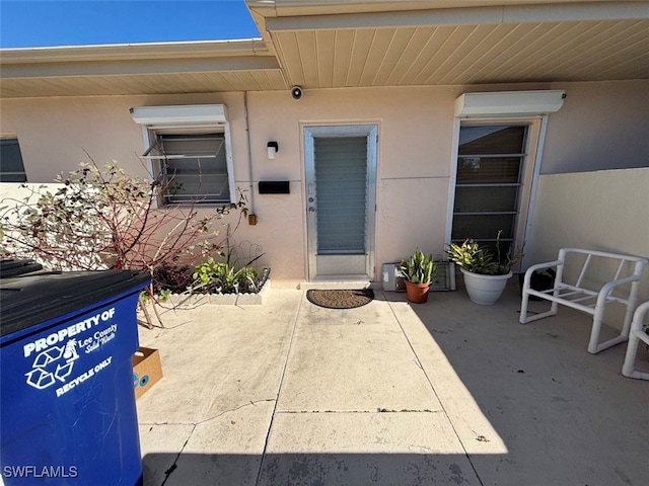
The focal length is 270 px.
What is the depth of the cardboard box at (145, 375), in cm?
186.6
